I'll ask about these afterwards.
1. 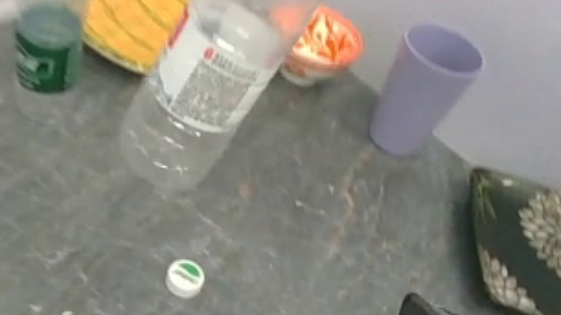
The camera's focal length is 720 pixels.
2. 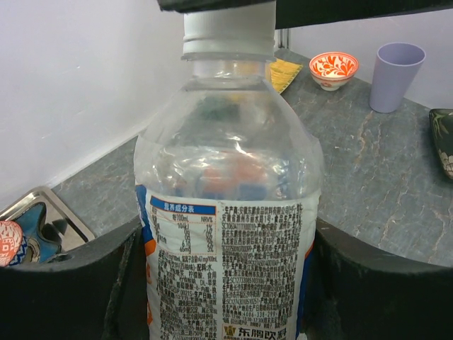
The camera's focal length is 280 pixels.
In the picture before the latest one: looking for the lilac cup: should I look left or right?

right

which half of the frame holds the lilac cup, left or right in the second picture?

right

